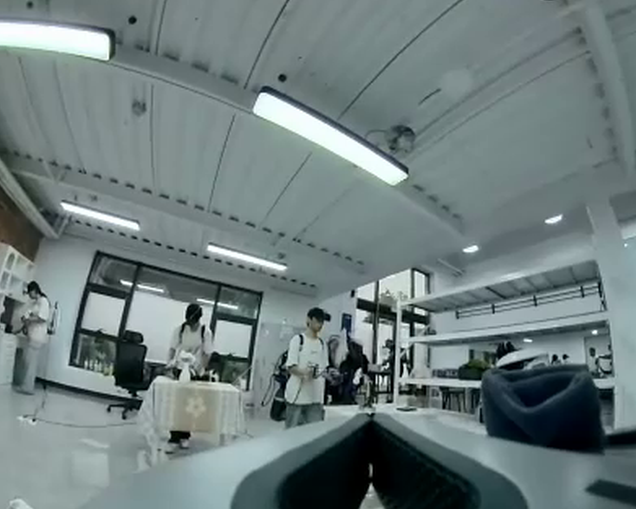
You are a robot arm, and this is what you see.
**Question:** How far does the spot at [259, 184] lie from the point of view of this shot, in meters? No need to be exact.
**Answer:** 2.75

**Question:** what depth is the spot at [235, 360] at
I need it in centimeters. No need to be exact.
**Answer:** 479

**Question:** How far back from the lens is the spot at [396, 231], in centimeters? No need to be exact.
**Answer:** 318

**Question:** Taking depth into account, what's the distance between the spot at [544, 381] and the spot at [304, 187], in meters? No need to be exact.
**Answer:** 2.74

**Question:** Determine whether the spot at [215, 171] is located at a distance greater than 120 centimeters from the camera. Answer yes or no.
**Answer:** Yes.

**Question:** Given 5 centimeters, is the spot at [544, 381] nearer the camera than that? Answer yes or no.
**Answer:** No.

